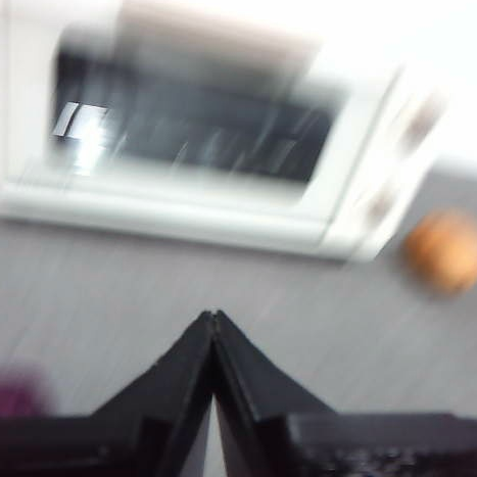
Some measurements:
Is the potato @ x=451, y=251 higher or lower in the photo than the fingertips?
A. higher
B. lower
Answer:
A.
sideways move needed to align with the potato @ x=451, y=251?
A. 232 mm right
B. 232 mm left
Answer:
A.
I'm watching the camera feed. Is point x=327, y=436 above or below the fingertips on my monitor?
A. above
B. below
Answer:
B.
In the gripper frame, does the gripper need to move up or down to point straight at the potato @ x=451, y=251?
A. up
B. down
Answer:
B.
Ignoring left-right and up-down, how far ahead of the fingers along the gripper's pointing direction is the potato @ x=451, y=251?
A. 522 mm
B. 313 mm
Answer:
B.
